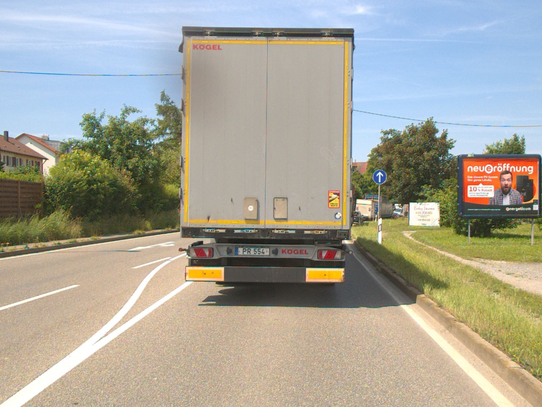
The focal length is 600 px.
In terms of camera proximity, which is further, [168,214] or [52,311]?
[168,214]

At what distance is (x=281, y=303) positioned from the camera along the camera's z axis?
9.06 meters

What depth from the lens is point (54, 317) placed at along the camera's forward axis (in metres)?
8.08

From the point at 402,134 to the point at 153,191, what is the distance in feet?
87.3

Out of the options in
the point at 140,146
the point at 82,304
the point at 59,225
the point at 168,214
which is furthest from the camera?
the point at 168,214

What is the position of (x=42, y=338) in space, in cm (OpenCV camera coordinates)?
(-255, 144, 684)

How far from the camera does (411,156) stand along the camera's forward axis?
5061 cm

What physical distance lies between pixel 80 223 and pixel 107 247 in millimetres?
4634

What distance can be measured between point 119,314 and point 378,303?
3.88m

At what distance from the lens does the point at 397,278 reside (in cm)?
1179

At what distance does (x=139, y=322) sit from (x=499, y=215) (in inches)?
916

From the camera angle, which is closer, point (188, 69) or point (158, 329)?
point (158, 329)

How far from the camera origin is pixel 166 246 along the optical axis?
68.6ft

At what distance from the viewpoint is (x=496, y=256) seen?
75.3 feet

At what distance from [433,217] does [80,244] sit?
1231 inches

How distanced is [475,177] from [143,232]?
1542 cm

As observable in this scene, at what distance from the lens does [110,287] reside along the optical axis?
11074 millimetres

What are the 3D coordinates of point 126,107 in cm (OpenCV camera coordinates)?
(-808, -512, 3388)

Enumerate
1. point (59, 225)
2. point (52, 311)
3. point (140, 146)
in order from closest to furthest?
point (52, 311) → point (59, 225) → point (140, 146)

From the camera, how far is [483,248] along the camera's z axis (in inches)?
1001

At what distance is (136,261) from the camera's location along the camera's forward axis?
51.9 feet

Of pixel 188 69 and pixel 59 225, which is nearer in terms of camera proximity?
pixel 188 69

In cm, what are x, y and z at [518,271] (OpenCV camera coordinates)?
(768, 200, 1824)
